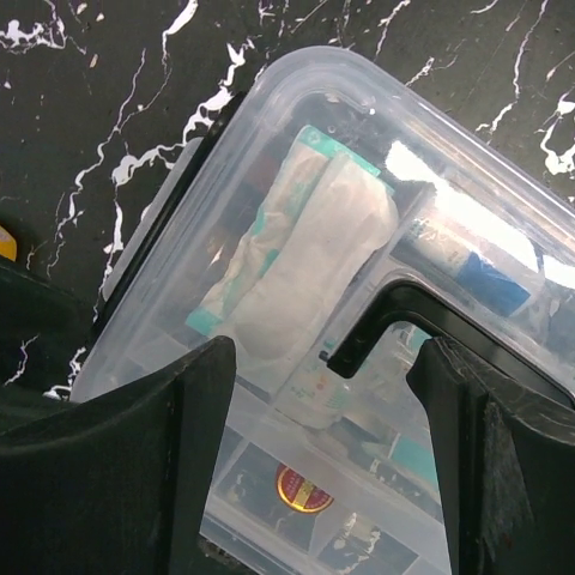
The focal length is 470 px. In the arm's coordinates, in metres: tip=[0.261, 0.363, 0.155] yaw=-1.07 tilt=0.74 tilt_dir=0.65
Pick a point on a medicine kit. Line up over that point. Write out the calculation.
Medicine kit: at (367, 252)
Going straight down, the gripper lands at: (330, 341)
Error right in the picture ≈ 0.011 m
Error up in the picture ≈ 0.029 m
Picture right, in the arm's axes = (cos(yaw), sin(yaw)) = (cos(-1.07), sin(-1.07)) = (0.480, -0.877)
Picture up, in the arm's axes = (-sin(yaw), cos(yaw)) = (0.877, 0.480)
Move = error right * picture right + error up * picture up = 0.011 * (0.480, -0.877) + 0.029 * (0.877, 0.480) = (0.031, 0.004) m
Goal = tip + move = (0.261, 0.363) + (0.031, 0.004) = (0.292, 0.367) m
Length of the move = sqrt(0.031^2 + 0.004^2) = 0.031 m
Lined up before moving (within 0.02 m)? 0.031 >= 0.02, so no
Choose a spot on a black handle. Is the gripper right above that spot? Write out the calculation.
Black handle: at (370, 319)
Going straight down, the gripper lands at: (330, 341)
Error right in the picture ≈ 0.012 m
Error up in the picture ≈ 0.008 m
Picture right, in the arm's axes = (cos(yaw), sin(yaw)) = (cos(-1.07), sin(-1.07)) = (0.480, -0.877)
Picture up, in the arm's axes = (-sin(yaw), cos(yaw)) = (0.877, 0.480)
Move = error right * picture right + error up * picture up = 0.012 * (0.480, -0.877) + 0.008 * (0.877, 0.480) = (0.013, -0.007) m
Goal = tip + move = (0.261, 0.363) + (0.013, -0.007) = (0.274, 0.356) m
Length of the move = sqrt(0.013^2 + (-0.007)^2) = 0.015 m
Lined up (within 0.02 m)? 0.015 < 0.02, so yes
